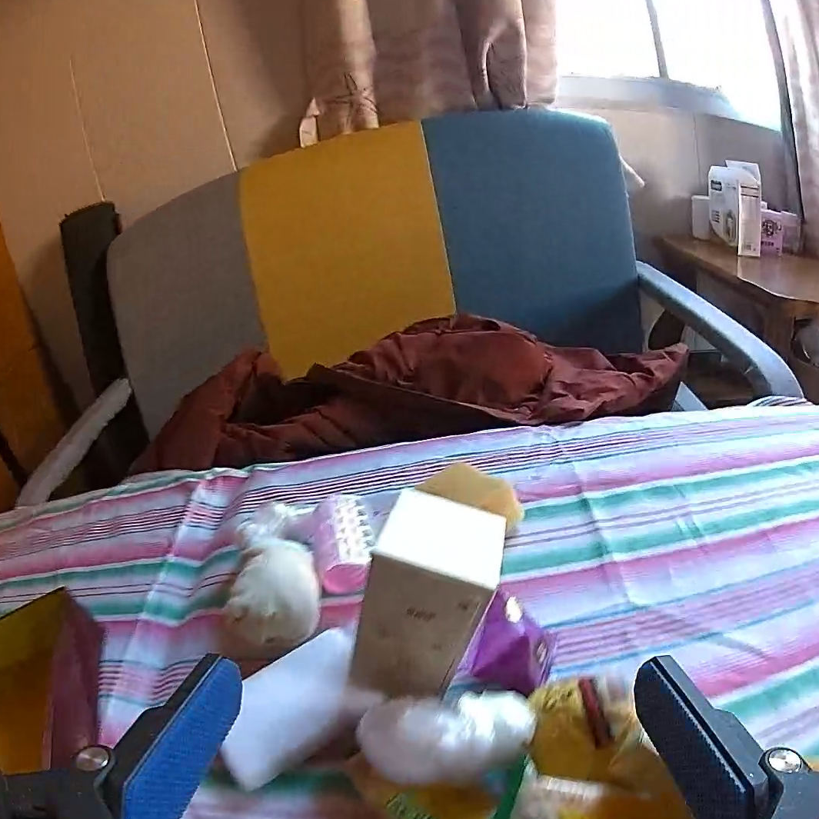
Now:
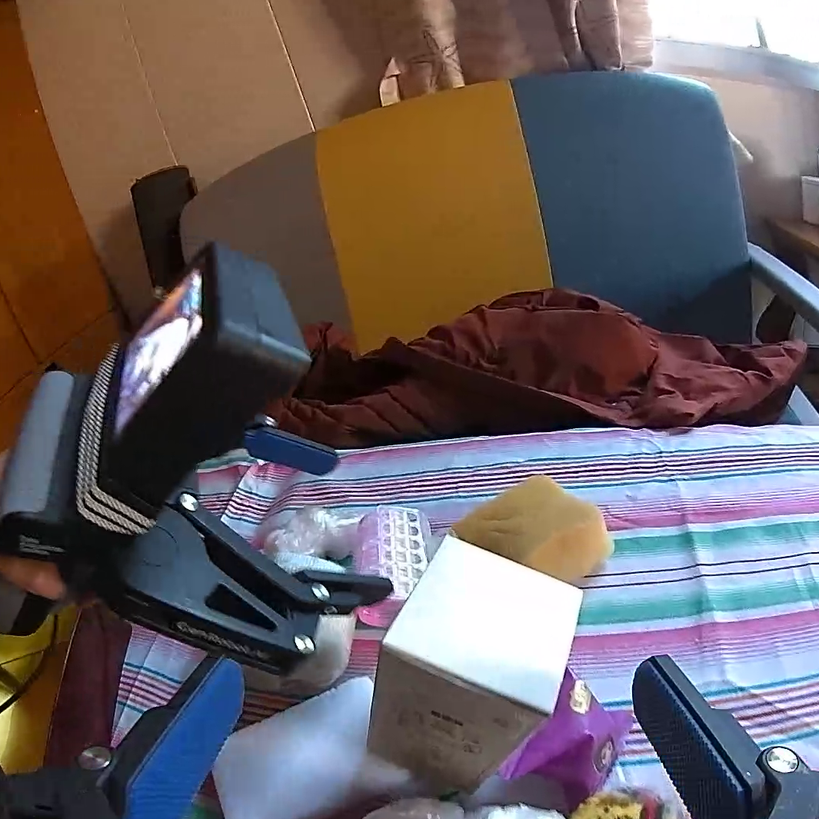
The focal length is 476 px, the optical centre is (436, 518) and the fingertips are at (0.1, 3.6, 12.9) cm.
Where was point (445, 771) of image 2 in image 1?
[417, 678]
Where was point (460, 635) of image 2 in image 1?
[427, 547]
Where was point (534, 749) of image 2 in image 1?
[486, 647]
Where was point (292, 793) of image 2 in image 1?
[289, 730]
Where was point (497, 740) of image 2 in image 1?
[459, 631]
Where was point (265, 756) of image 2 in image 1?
[260, 705]
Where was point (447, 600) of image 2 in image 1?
[413, 525]
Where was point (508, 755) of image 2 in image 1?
[467, 648]
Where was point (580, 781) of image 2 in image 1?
[526, 675]
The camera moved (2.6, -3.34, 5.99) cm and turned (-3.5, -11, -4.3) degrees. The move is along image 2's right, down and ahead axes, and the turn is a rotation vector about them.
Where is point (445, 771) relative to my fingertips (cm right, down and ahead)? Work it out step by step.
Same point in image 1: (417, 678)
Lens distortion: too large to triangulate
Estimated depth ~ 17.1 cm
Right of the camera ~ 0.4 cm
Down from the camera ~ 10.1 cm
From the fingertips = (right, down, depth) - fingertips = (0.4, 10.1, 17.1) - (0.1, 3.6, 12.9) = (0.3, 6.5, 4.2) cm
Would closing now pinch that exact spot? no
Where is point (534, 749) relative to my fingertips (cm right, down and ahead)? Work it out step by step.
Same point in image 1: (486, 647)
Lens distortion: too large to triangulate
Estimated depth ~ 16.5 cm
Right of the camera ~ 3.8 cm
Down from the camera ~ 8.9 cm
From the fingertips = (right, down, depth) - fingertips = (3.8, 8.9, 16.5) - (0.1, 3.6, 12.9) = (3.7, 5.3, 3.6) cm
Would closing now pinch that exact spot? no
